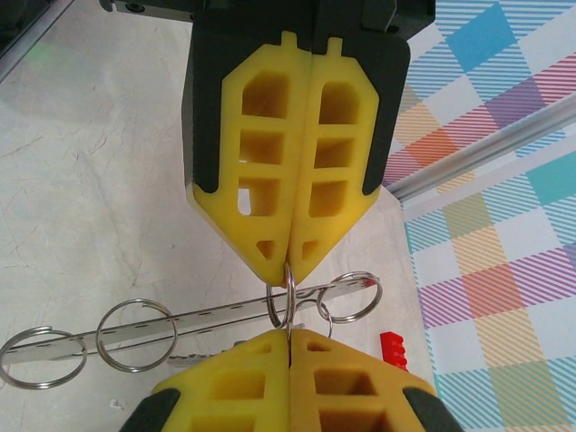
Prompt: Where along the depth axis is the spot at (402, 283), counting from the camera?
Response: From where the picture was taken, the spot at (402, 283) is about 68.3 cm away.

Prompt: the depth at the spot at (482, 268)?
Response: The estimated depth of the spot at (482, 268) from the camera is 69.4 cm.

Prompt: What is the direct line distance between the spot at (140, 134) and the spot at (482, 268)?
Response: The estimated distance from the spot at (482, 268) to the spot at (140, 134) is 65.1 cm.

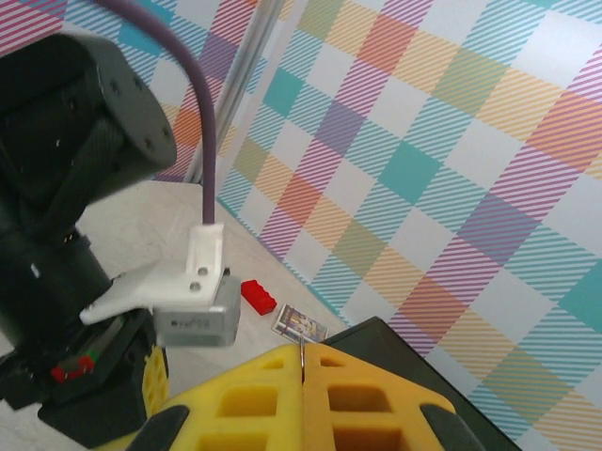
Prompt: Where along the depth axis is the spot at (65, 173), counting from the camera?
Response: From where the picture was taken, the spot at (65, 173) is about 15.6 cm away.

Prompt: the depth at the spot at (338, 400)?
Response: The estimated depth of the spot at (338, 400) from the camera is 7.3 cm.

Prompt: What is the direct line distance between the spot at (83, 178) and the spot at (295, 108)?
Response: The estimated distance from the spot at (295, 108) to the spot at (83, 178) is 70.4 cm.

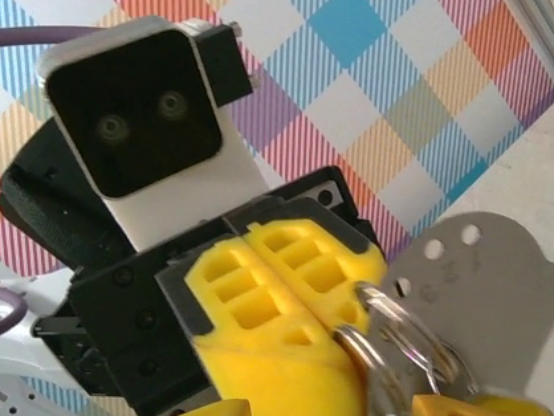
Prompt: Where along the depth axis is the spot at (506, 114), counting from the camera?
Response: From where the picture was taken, the spot at (506, 114) is about 83.0 cm away.

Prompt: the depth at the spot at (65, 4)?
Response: The estimated depth of the spot at (65, 4) from the camera is 67.6 cm.

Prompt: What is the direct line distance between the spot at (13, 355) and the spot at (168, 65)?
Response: The estimated distance from the spot at (168, 65) to the spot at (13, 355) is 24.2 cm.

